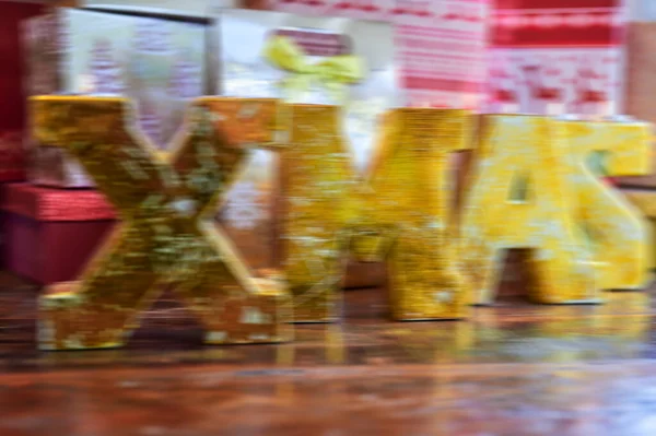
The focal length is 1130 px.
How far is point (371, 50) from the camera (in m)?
1.003
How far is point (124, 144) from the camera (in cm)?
77.6
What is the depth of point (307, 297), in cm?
85.7
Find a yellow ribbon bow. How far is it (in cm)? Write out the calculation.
Pixel: (312, 72)
Edges: (264, 54), (360, 80)
Span in the image = √((360 - 264)² + (80 - 54)²) = 99 px
True span ≈ 8.5 cm
Depth = focal length × true span / span in the image = 1130 × 8.5 / 99 = 97.0 cm
